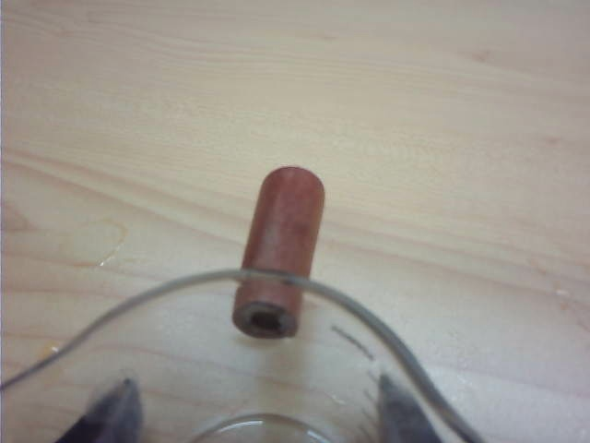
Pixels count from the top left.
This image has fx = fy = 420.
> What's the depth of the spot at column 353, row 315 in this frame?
roughly 5.1 in
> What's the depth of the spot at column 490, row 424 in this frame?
roughly 4.2 in
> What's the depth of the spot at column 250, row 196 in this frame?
roughly 6.5 in
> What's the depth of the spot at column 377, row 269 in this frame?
roughly 5.6 in
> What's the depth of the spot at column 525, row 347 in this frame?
roughly 4.8 in
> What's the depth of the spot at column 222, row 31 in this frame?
roughly 10.5 in
